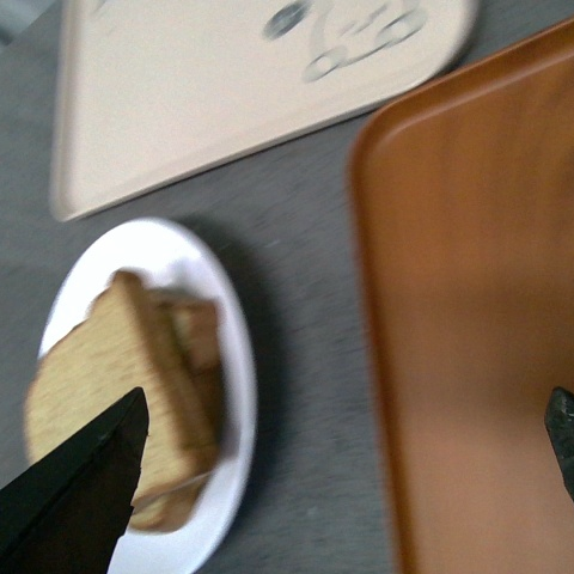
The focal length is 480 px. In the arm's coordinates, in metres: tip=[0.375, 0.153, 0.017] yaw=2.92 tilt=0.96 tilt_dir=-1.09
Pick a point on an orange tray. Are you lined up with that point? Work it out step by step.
Orange tray: pixel (516, 185)
Going straight down, the gripper lands at: (516, 386)
Gap right in the image ≈ 0.005 m
Gap up in the image ≈ 0.078 m
Image right, in the arm's axes = (cos(yaw), sin(yaw)) = (cos(2.92), sin(2.92)) = (-0.976, 0.220)
Image up, in the arm's axes = (-sin(yaw), cos(yaw)) = (-0.220, -0.976)
Move = gap right × image right + gap up × image up = 0.005 × (-0.976, 0.220) + 0.078 × (-0.220, -0.976) = (-0.022, -0.075) m
New position = tip + move = (0.375, 0.153) + (-0.022, -0.075) = (0.353, 0.078) m
Length of the move = √((-0.022)² + (-0.075)²) = 0.078 m
Lined up (within 0.02 m)? 0.078 ≥ 0.02, so no
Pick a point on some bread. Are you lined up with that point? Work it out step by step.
Bread: pixel (122, 349)
Going straight down, the gripper lands at: (516, 386)
Gap right in the image ≈ -0.156 m
Gap up in the image ≈ 0.013 m
Image right, in the arm's axes = (cos(yaw), sin(yaw)) = (cos(2.92), sin(2.92)) = (-0.976, 0.220)
Image up, in the arm's axes = (-sin(yaw), cos(yaw)) = (-0.220, -0.976)
Move = gap right × image right + gap up × image up = -0.156 × (-0.976, 0.220) + 0.013 × (-0.220, -0.976) = (0.149, -0.047) m
New position = tip + move = (0.375, 0.153) + (0.149, -0.047) = (0.524, 0.106) m
Length of the move = √(0.149² + (-0.047)²) = 0.156 m
Lined up (within 0.02 m)? 0.156 ≥ 0.02, so no
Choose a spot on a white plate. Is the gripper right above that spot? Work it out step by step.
White plate: pixel (154, 248)
Going straight down, the gripper lands at: (516, 386)
Gap right in the image ≈ -0.194 m
Gap up in the image ≈ 0.076 m
Image right, in the arm's axes = (cos(yaw), sin(yaw)) = (cos(2.92), sin(2.92)) = (-0.976, 0.220)
Image up, in the arm's axes = (-sin(yaw), cos(yaw)) = (-0.220, -0.976)
Move = gap right × image right + gap up × image up = -0.194 × (-0.976, 0.220) + 0.076 × (-0.220, -0.976) = (0.173, -0.117) m
New position = tip + move = (0.375, 0.153) + (0.173, -0.117) = (0.548, 0.036) m
Length of the move = √(0.173² + (-0.117)²) = 0.209 m
Lined up (within 0.02 m)? 0.209 ≥ 0.02, so no
